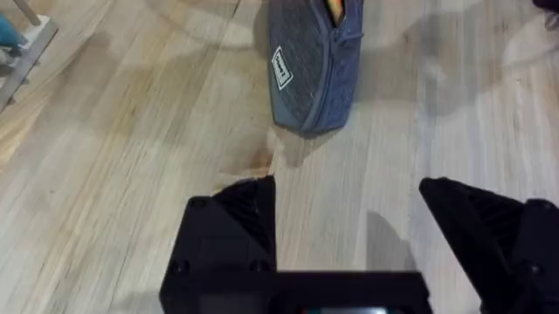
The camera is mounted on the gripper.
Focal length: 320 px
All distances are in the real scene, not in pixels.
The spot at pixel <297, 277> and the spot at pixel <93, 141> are 27.6 cm apart.
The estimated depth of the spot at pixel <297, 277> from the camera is 9.7 cm.
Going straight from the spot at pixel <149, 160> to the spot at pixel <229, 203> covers 18.2 cm.
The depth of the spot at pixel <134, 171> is 29.1 cm.
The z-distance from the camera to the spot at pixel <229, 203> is 14.5 cm.
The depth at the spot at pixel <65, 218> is 26.9 cm.
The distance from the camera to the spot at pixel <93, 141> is 30.0 cm.
